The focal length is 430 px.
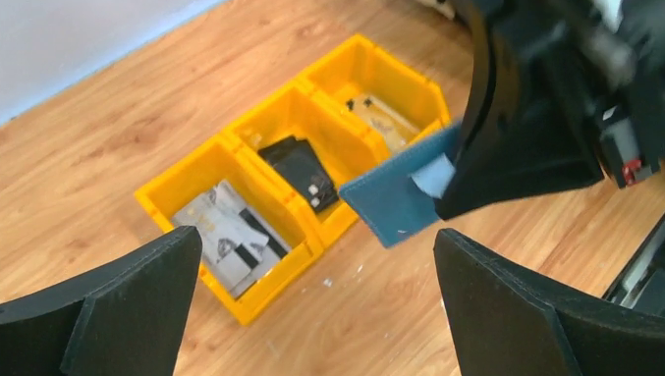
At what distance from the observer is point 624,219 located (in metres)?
0.545

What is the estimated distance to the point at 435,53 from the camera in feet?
2.211

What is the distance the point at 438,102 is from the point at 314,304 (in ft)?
0.960

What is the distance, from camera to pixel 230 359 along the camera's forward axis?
44.6 centimetres

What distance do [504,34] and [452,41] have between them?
1.910 feet

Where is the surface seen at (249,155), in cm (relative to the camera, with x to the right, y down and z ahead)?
(-9.5, -3.7, 47.6)

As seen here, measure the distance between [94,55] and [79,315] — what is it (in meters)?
0.678

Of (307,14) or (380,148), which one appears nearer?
(380,148)

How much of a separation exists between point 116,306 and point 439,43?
2.241ft

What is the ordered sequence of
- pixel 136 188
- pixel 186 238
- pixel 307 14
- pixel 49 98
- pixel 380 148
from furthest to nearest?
1. pixel 307 14
2. pixel 49 98
3. pixel 136 188
4. pixel 380 148
5. pixel 186 238

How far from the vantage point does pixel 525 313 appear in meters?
0.085

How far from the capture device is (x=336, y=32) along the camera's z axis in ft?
2.258

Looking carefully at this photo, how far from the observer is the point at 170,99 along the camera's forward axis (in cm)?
60.9

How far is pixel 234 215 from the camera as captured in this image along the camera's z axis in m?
0.513

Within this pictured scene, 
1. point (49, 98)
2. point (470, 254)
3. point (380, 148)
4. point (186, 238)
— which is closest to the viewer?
point (470, 254)

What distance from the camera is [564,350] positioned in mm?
72

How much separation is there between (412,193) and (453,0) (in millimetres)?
444

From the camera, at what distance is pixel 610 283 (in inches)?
19.83

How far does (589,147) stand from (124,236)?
492 mm

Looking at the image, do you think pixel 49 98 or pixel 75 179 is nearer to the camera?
pixel 75 179

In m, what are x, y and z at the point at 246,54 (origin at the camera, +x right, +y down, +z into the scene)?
(-0.137, -0.210, 0.658)

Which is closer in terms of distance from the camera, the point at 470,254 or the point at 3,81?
the point at 470,254

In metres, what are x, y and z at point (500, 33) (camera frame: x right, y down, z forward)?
(0.059, -0.055, 0.151)
